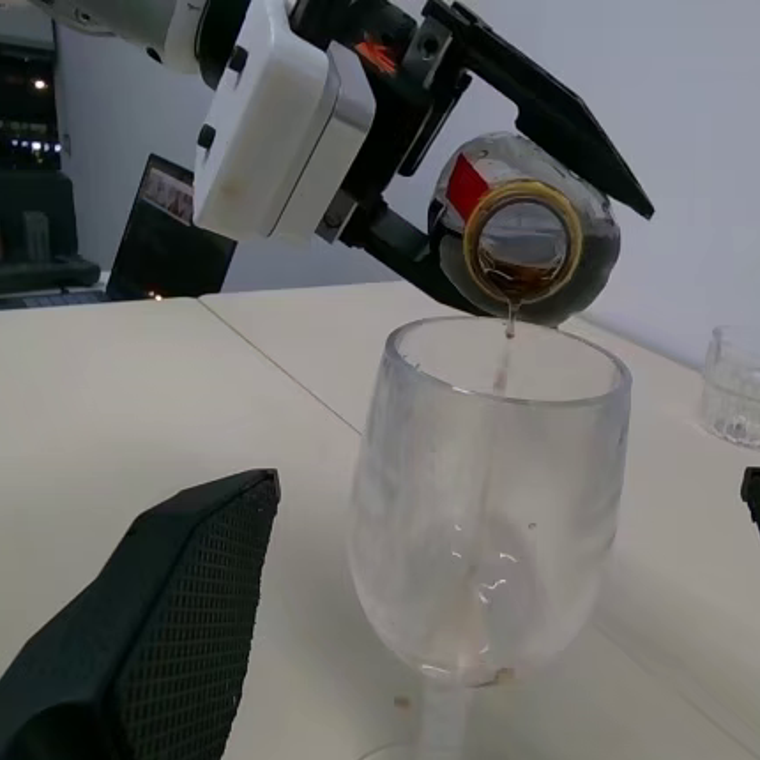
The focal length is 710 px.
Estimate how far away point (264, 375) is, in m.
0.565
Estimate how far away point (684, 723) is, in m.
0.310
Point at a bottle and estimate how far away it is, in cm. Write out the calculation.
Position in the image: (504, 195)
Opposite edges: (471, 299), (567, 168)
Apparent size = √((567 − 471)² + (299 − 168)²) = 162 px
Real size ≈ 4.3 cm
Depth = focal length × real size / apparent size = 710 × 4.3 / 162 = 18.8 cm
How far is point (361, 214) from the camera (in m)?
0.209
